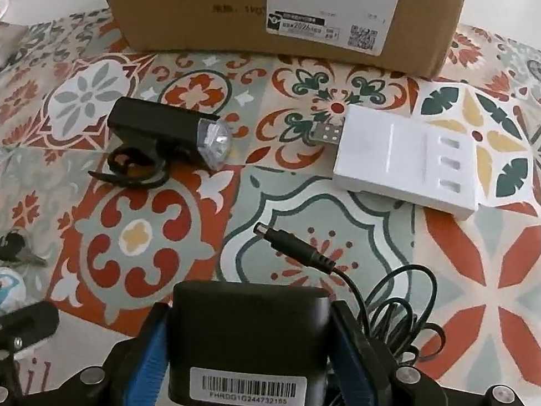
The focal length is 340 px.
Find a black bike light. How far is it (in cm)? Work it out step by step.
Location: (156, 133)
Edges: (155, 186), (171, 106)
Span in pixels = sqrt((171 - 155)^2 + (186 - 106)^2) = 82 px
Actual span ≈ 4.4 cm
Depth = focal length * actual span / span in pixels = 340 * 4.4 / 82 = 18.2 cm
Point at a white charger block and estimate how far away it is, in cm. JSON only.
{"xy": [396, 156], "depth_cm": 15.6}
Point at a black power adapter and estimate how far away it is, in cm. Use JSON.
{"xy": [248, 346], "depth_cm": 10.0}
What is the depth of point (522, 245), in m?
0.14
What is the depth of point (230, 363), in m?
0.10
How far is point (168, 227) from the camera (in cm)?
17.4
